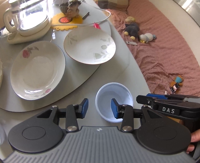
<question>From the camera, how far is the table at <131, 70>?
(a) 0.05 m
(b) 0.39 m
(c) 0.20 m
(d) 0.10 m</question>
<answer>b</answer>
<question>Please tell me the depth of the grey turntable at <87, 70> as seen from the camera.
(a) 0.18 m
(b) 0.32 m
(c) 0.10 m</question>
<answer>b</answer>
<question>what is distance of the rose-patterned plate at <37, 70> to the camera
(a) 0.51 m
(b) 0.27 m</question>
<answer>b</answer>
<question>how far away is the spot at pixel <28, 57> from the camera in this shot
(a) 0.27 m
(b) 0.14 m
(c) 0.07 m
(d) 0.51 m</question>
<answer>a</answer>
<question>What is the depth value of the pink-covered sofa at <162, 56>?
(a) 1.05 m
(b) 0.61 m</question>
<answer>a</answer>
